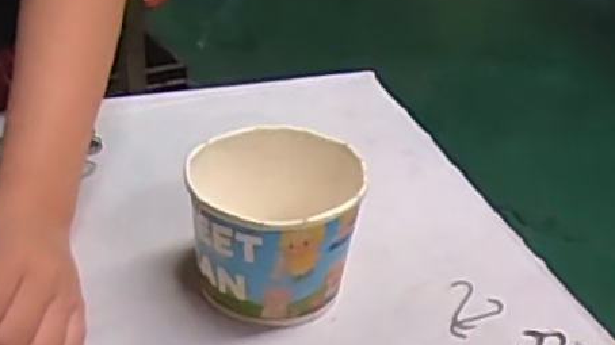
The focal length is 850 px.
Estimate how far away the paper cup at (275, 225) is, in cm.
45.8
